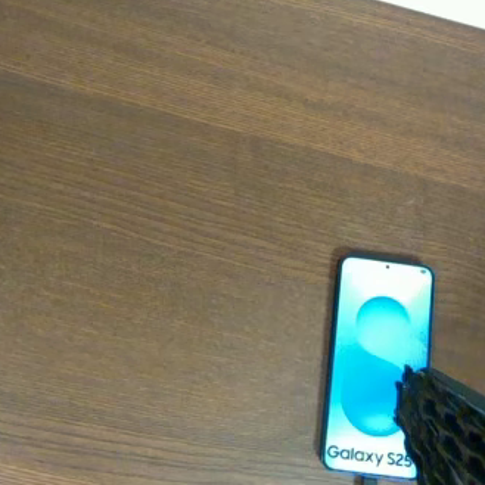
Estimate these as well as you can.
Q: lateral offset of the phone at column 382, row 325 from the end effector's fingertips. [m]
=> Should be 0.149 m to the right.
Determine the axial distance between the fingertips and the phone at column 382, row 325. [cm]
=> 22.2 cm ahead.
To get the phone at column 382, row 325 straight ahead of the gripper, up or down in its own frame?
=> It's down in the gripper's frame.
